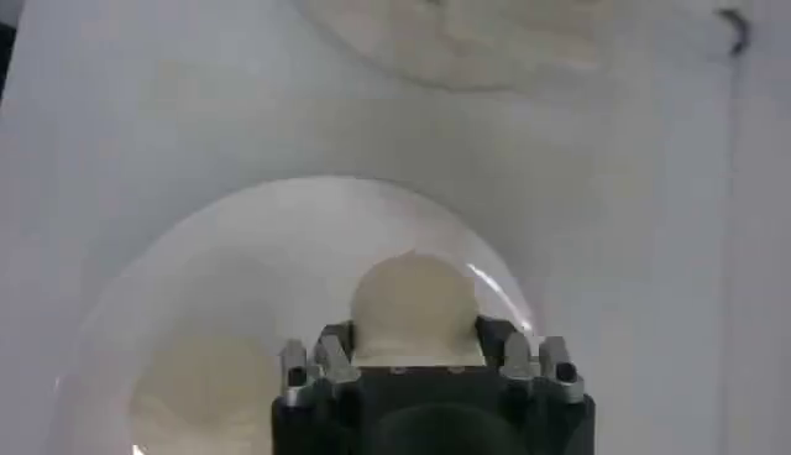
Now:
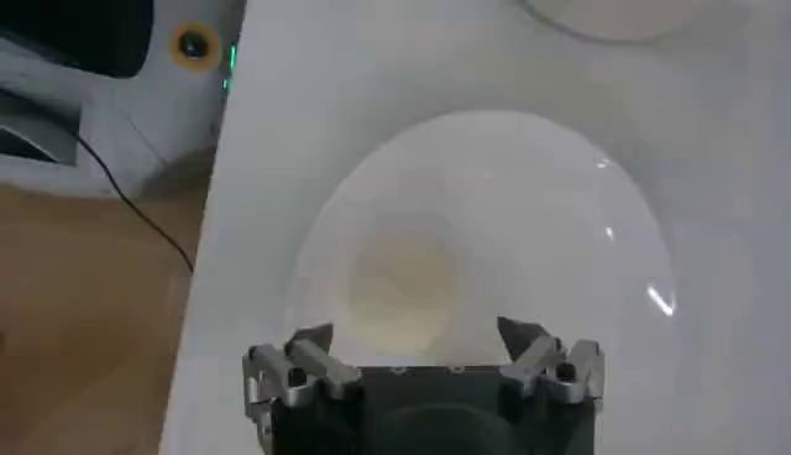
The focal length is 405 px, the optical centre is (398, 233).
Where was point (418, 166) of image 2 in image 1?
[223, 245]
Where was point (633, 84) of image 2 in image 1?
[490, 131]
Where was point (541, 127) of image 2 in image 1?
[370, 191]
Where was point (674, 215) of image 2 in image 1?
[545, 270]
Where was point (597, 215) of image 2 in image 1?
hidden
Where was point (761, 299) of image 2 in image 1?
[649, 351]
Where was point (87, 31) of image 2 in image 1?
out of view
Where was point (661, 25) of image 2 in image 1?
[516, 67]
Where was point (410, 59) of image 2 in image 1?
[222, 122]
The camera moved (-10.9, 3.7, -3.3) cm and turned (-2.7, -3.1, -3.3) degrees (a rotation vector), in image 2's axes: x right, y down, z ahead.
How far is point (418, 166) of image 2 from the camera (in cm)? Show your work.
Match in image 1: (223, 245)
Lens distortion: small
Corrected for the turn = (223, 245) rotated by (2.7, 3.1, 3.3) degrees = (249, 217)
Parallax in x = 249 - 418 = -169 px
Pixels from centre = 249 - 398 = -149 px
Depth = (focal length * move right - pixels from centre * move ahead) / parallax = (405 * (-10.9) - (-149) * (-3.3)) / (-169) = (-4414.5 - 491.7) / (-169) = -4906.2 / (-169) = 29.0 cm
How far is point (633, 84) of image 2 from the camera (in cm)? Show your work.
Match in image 1: (490, 131)
Lens distortion: small
Corrected for the turn = (490, 131) rotated by (2.7, 3.1, 3.3) degrees = (521, 115)
Parallax in x = 521 - 633 = -112 px
Pixels from centre = 521 - 398 = 123 px
Depth = (focal length * move right - pixels from centre * move ahead) / parallax = (405 * (-10.9) - 123 * (-3.3)) / (-112) = (-4414.5 - (-405.9)) / (-112) = -4008.6 / (-112) = 35.8 cm
